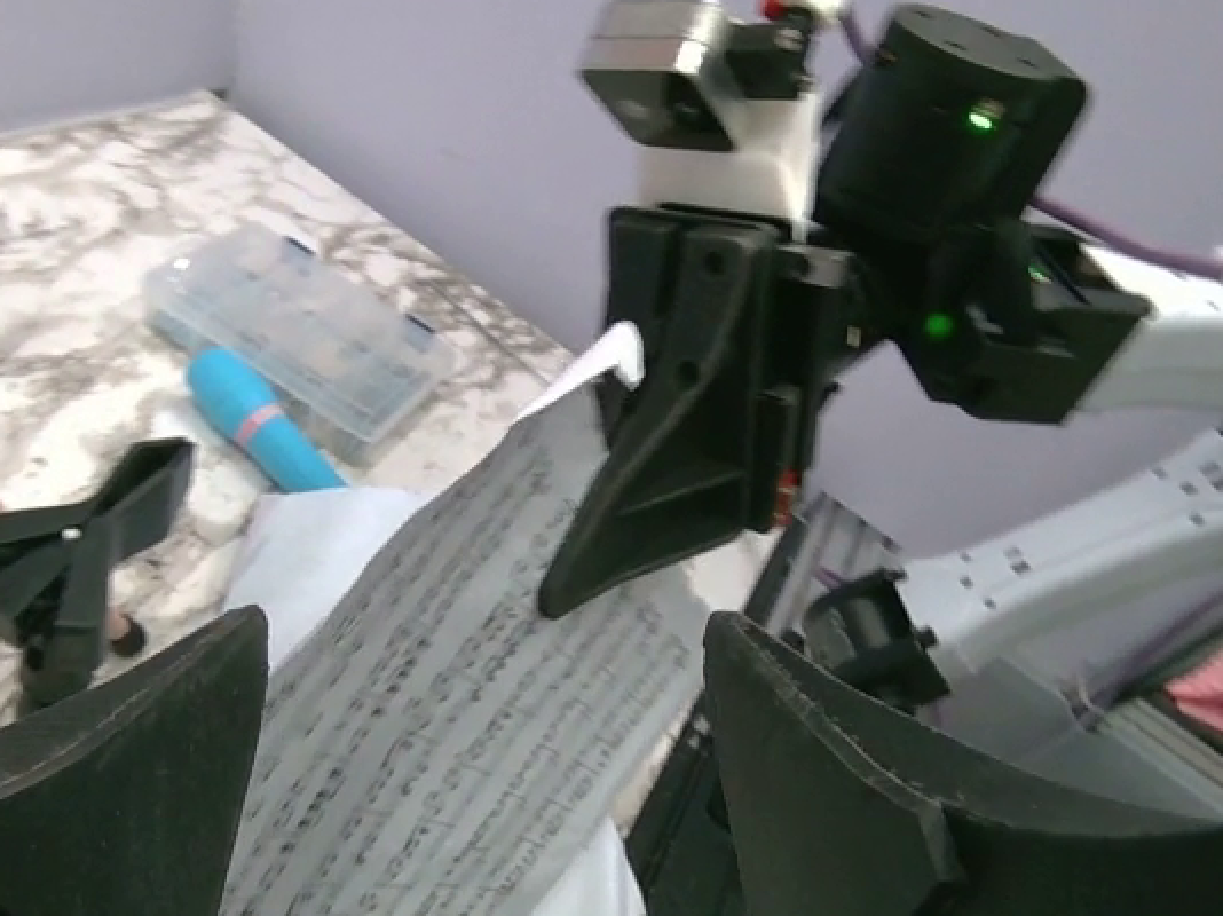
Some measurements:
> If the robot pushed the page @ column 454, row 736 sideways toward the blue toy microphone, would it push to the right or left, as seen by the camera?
left
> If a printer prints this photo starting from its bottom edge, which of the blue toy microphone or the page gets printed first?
the page
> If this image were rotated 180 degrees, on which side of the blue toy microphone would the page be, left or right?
left
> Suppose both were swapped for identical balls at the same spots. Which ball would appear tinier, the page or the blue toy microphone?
the blue toy microphone
